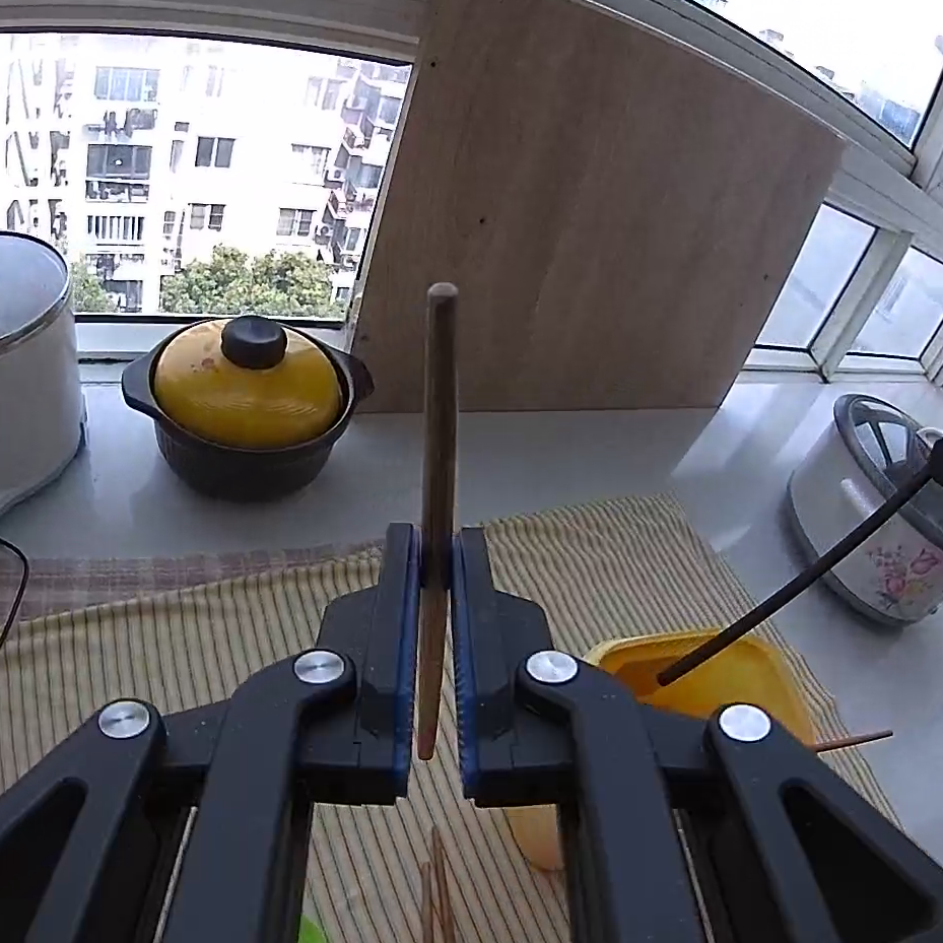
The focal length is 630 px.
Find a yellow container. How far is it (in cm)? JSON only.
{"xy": [750, 673], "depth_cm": 31.2}
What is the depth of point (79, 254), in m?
0.512
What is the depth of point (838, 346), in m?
1.017
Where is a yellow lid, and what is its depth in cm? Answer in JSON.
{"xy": [249, 384], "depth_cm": 44.0}
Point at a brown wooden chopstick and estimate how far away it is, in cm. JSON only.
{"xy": [440, 861], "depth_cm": 29.0}
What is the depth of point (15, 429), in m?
0.356
